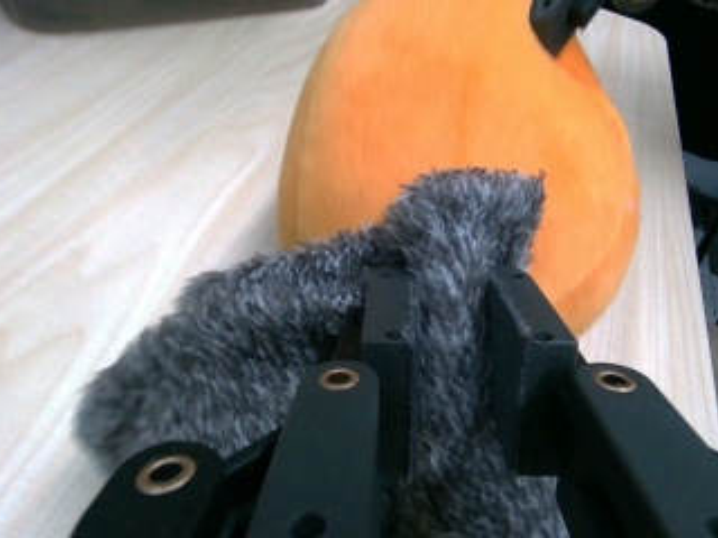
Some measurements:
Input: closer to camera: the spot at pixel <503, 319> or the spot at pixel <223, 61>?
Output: the spot at pixel <503, 319>
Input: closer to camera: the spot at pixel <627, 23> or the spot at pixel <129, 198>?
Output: the spot at pixel <129, 198>
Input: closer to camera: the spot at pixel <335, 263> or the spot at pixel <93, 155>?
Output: the spot at pixel <335, 263>
